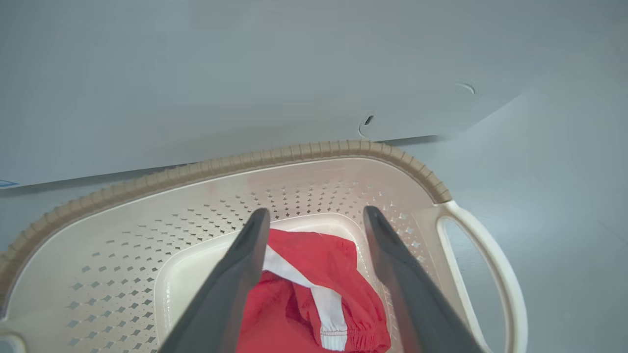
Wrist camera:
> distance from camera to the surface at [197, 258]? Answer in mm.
222 millimetres
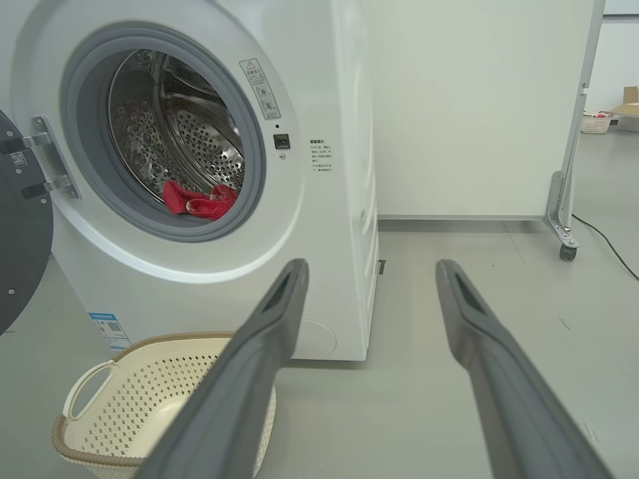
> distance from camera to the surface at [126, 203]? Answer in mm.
609 millimetres
